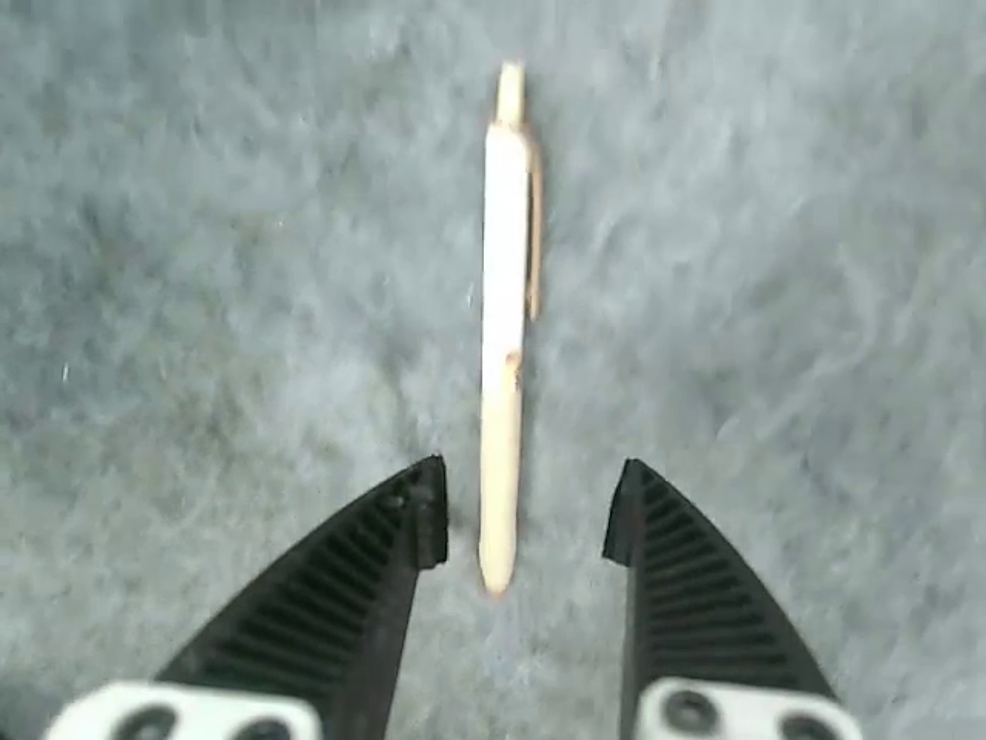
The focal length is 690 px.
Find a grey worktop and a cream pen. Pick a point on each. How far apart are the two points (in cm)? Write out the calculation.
Grey worktop: pixel (187, 232), depth: about 17.6 cm
Cream pen: pixel (507, 309), depth: about 18.2 cm
Gap across the image: about 8.3 cm
Depth gap = 18.2 - 17.6 = 0.6 cm
Distance = sqrt(gap across the image^2 + depth gap^2) = sqrt(8.3^2 + 0.6^2) = 8.3 cm
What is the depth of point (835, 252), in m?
0.184
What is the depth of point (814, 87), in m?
0.170
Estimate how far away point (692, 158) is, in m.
0.174
